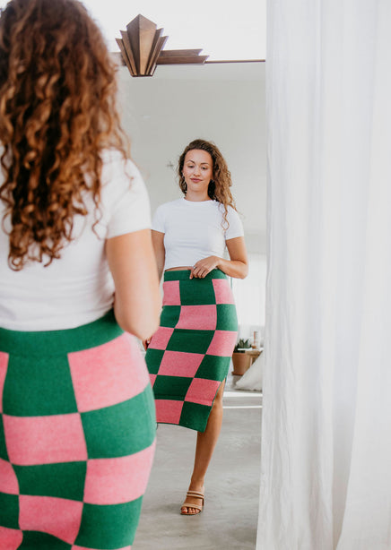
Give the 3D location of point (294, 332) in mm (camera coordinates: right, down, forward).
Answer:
(279, 163, 1624)

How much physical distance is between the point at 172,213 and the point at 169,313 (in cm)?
43

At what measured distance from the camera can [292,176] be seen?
1.63 m

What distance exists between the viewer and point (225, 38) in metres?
4.74

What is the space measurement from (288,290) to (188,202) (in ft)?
3.14

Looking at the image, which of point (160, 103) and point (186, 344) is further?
point (160, 103)

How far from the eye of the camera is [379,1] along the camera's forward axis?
163 cm

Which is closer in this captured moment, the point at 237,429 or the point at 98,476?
the point at 98,476

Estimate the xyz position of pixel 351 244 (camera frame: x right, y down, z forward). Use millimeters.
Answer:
(457, -90, 1684)

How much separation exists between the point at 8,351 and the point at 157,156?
713 centimetres

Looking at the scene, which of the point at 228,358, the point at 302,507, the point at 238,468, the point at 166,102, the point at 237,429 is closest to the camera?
the point at 302,507

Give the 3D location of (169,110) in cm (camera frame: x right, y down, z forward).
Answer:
(-29, -187, 655)

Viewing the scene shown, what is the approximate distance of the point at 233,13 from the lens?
430cm

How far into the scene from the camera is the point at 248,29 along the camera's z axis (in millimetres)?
4559

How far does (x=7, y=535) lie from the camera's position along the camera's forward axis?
886 mm

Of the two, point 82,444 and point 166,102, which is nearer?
point 82,444

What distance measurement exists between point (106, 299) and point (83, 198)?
0.17 m

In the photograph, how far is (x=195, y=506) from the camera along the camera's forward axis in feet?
7.48

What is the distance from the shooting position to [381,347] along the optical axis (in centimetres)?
165

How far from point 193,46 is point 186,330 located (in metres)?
3.22

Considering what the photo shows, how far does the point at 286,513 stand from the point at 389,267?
0.76 meters

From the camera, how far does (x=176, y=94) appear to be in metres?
6.19

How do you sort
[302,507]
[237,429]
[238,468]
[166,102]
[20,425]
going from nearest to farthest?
[20,425] < [302,507] < [238,468] < [237,429] < [166,102]
